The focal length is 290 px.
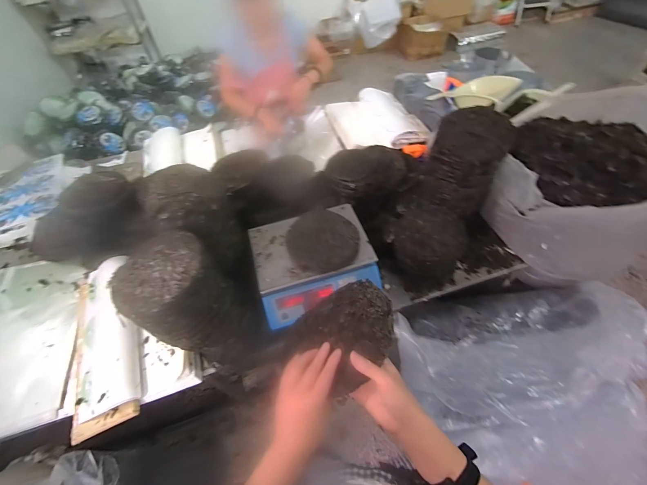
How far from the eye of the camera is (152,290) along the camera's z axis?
1.893 feet

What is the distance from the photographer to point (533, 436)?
3.008 feet

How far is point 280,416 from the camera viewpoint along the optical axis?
389 mm

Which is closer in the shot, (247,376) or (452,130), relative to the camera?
(452,130)

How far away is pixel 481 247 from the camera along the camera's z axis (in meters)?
1.040

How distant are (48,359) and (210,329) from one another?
1.911 ft

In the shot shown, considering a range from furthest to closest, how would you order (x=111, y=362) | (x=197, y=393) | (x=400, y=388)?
(x=197, y=393), (x=111, y=362), (x=400, y=388)

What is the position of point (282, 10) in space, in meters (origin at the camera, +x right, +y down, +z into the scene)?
(-0.169, -0.947, 1.173)

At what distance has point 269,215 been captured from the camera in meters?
1.019

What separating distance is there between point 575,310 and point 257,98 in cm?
148.9

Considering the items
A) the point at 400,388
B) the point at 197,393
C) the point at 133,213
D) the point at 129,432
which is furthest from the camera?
the point at 197,393

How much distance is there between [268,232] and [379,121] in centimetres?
90.8

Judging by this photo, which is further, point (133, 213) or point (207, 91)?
point (207, 91)

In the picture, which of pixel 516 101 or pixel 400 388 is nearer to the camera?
pixel 400 388

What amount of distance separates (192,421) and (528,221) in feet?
5.250

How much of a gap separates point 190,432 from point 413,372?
110.6 cm

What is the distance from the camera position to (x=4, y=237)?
1114 mm

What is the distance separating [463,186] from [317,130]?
2.685 ft

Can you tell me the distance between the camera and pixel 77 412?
2.430ft

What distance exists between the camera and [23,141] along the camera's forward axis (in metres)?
1.801

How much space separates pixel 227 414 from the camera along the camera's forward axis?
1.407 metres

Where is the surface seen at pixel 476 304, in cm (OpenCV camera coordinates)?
(52.9, 21.5, 99.2)

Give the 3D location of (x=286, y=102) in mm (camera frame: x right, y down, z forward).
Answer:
(-182, -685, 1404)
